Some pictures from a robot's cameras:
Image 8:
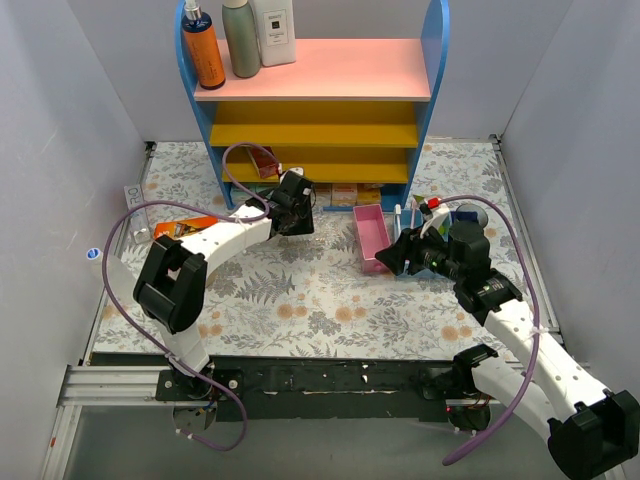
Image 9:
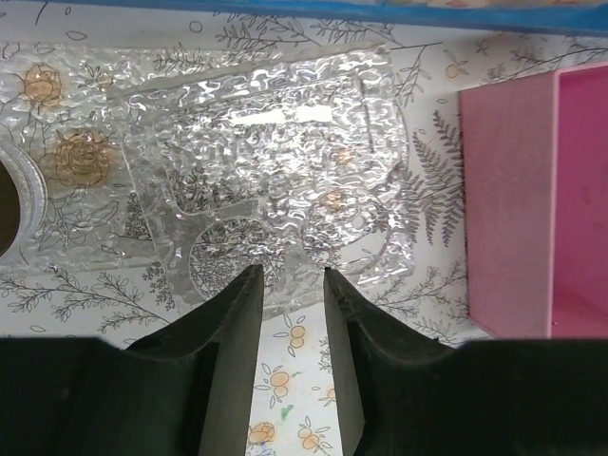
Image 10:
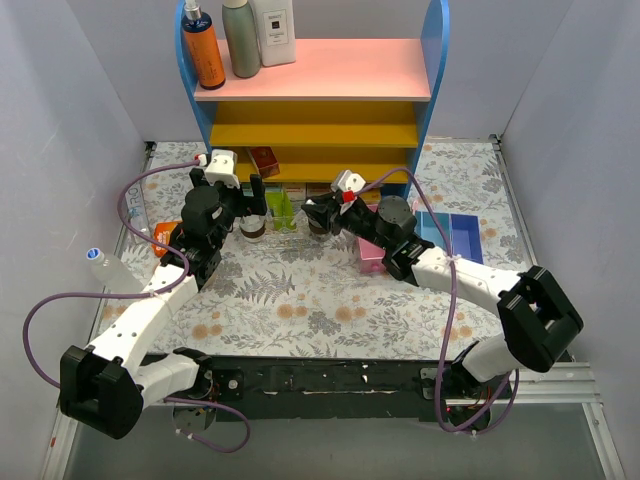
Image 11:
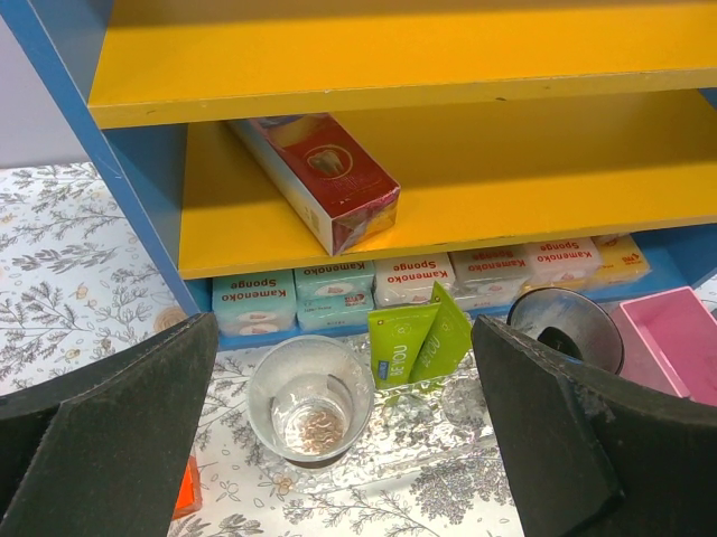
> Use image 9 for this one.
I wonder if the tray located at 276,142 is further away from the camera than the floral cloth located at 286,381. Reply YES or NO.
NO
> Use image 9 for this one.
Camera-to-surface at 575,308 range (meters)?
0.259
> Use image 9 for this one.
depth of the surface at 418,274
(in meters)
0.261
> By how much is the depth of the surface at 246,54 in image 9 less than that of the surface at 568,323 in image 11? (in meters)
0.145
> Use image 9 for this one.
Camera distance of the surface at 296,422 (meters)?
0.267
